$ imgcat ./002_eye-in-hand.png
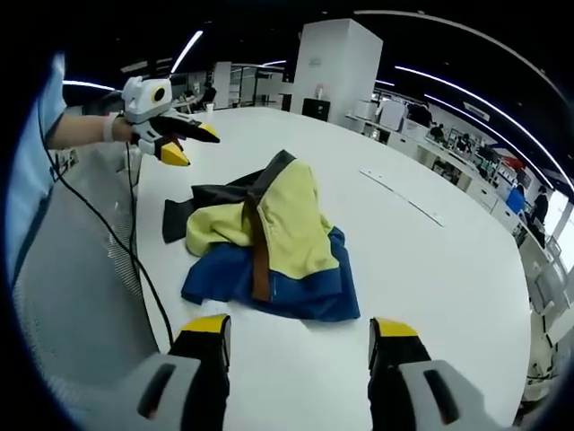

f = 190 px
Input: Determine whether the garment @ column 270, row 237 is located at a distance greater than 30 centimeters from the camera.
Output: No.
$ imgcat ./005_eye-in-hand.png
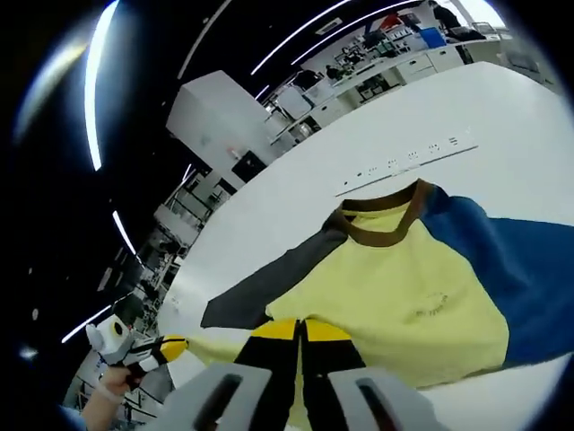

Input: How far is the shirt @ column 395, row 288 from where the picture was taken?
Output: 16 centimeters, roughly.
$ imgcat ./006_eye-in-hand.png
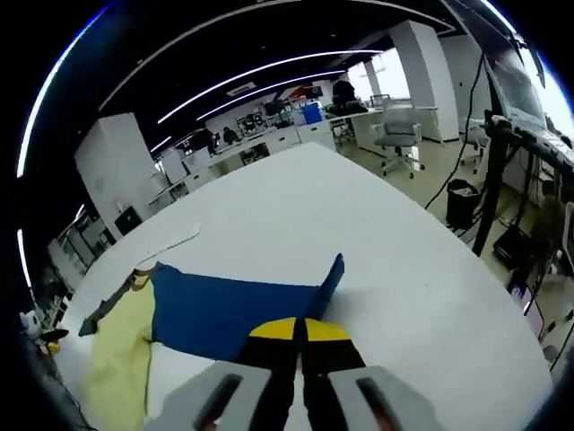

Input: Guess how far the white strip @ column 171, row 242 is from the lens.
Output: About 45 centimeters.
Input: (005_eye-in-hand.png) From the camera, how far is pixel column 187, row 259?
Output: Estimated at 134 centimeters.
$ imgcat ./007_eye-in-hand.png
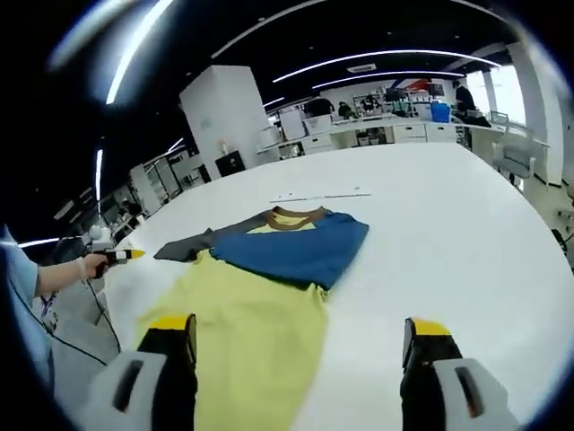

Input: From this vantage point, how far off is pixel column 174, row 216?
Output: It's roughly 90 centimeters from the lens.
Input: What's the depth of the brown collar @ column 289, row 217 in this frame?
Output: 42 centimeters or so.
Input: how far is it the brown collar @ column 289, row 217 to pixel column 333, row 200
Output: It's about 11 centimeters.
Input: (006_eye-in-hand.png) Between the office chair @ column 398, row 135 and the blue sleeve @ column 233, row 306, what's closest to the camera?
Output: The blue sleeve is closer to the camera.
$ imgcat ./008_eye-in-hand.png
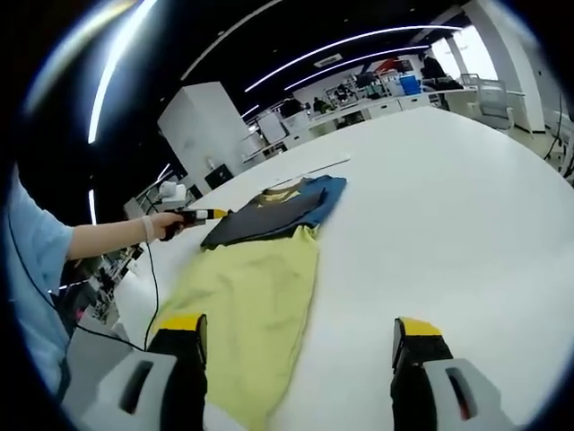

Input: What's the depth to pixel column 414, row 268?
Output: Maybe 14 centimeters.
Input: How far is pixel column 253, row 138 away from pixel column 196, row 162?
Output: It comes to 113 centimeters.
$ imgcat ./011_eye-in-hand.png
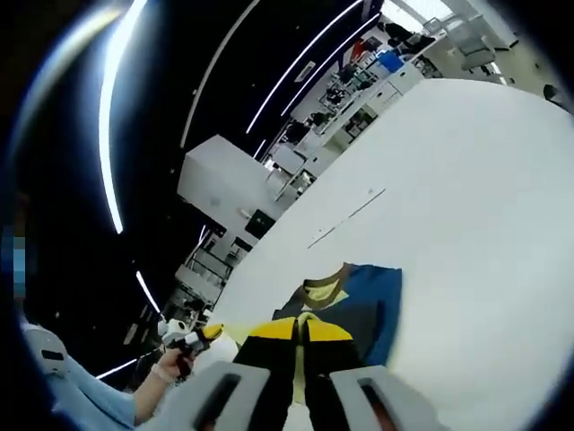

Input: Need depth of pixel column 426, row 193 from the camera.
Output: The depth is 26 centimeters.
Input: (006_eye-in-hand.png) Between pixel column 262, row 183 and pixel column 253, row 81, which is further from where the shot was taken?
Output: Pixel column 253, row 81.
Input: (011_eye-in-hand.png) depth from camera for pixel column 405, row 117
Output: About 50 centimeters.
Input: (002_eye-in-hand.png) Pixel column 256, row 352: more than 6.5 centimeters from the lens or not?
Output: Yes.
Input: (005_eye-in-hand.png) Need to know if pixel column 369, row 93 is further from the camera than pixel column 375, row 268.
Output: Yes.
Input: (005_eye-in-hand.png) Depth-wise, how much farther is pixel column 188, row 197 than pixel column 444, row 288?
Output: About 533 centimeters further away.
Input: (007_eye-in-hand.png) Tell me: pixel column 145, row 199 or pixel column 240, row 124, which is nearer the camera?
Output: It looks like pixel column 240, row 124 is nearer.
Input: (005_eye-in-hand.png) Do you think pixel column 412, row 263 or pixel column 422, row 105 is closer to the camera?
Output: I'd say pixel column 412, row 263.
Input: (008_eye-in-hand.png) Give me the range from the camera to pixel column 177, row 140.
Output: Close to 257 centimeters.
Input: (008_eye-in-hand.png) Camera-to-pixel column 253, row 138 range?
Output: Roughly 246 centimeters.
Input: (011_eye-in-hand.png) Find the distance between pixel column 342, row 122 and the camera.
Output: The depth is 211 centimeters.
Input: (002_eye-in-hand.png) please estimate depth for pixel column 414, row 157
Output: 184 centimeters from the camera.
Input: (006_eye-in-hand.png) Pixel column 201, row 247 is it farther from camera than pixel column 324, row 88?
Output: No.
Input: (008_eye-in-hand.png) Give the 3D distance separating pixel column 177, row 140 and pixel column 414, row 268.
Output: Around 364 centimeters, point to point.
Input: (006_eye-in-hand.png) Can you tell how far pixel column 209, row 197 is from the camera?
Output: The camera is 67 centimeters from pixel column 209, row 197.
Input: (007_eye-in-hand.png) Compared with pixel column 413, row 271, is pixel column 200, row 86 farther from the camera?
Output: Yes.
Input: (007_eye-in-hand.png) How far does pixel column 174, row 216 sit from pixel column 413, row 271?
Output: They're about 109 centimeters apart.
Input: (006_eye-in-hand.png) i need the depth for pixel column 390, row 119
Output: Roughly 188 centimeters.
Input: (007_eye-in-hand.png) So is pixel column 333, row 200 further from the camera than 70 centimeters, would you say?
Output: No.
